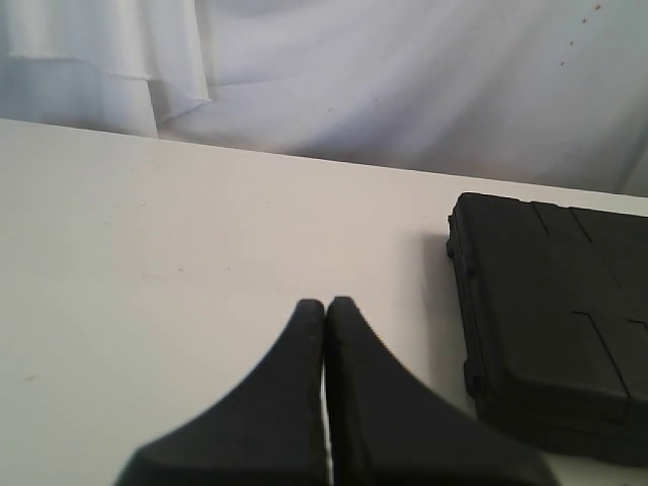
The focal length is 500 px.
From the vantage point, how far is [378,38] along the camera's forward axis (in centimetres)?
77.6

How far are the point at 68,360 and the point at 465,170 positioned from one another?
70.9 cm

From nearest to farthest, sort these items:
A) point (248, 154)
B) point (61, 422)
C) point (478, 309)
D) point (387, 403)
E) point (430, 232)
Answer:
point (387, 403) → point (61, 422) → point (478, 309) → point (430, 232) → point (248, 154)

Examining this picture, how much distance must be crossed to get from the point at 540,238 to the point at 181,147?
18.85 inches

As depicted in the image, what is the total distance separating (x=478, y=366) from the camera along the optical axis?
0.336 m

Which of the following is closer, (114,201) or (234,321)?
(234,321)

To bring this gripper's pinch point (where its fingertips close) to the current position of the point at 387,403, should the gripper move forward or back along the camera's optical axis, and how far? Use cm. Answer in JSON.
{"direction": "back", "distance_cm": 4.8}

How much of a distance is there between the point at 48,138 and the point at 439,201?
528 millimetres

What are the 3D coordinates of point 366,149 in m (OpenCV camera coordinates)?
(0.076, -0.124, 0.864)

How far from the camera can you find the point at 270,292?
0.435m

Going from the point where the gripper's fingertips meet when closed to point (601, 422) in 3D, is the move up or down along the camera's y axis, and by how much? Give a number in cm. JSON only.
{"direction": "down", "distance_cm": 8.8}

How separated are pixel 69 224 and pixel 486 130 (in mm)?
650

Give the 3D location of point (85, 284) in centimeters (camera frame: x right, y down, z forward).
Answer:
(-20.1, 5.4, 42.6)

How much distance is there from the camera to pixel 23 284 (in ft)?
1.378

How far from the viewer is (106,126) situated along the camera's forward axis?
820 millimetres

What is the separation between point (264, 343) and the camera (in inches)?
14.98

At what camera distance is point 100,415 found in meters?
0.316

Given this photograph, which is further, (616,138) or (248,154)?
(616,138)

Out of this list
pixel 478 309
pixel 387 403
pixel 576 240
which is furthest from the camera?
pixel 576 240

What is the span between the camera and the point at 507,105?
82.3cm

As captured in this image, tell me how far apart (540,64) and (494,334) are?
0.603 metres

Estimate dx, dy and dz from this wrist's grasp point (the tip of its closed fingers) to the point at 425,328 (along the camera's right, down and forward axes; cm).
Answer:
(8.4, 5.7, 29.1)

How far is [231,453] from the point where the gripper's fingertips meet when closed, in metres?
0.066

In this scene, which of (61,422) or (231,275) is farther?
(231,275)

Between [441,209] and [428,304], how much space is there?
187 millimetres

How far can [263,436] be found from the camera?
0.198 ft

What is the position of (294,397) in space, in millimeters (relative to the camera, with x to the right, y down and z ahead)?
(-4, 26, 73)
